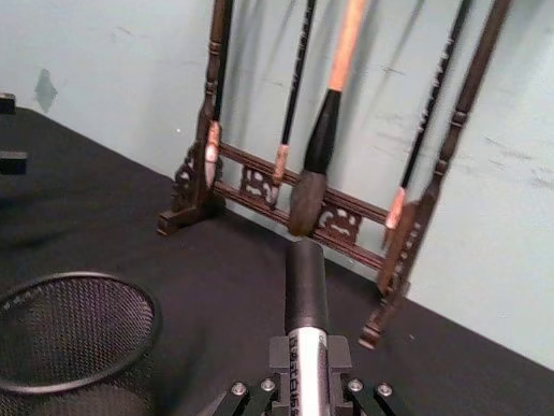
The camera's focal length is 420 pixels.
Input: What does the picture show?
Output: A gripper holds a marker with a black cap above a dark surface, with a round mesh container and a carved wooden rack of hanging brushes nearby.
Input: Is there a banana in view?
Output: No, there isn't.
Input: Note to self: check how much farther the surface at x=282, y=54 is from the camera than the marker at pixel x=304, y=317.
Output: 30.1 cm
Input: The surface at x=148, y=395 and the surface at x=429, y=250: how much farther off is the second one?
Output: 18.5 cm
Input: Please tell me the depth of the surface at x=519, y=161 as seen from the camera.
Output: 35.1 cm
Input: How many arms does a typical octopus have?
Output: A typical octopus has eight arms.
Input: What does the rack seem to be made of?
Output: Dark carved wood.
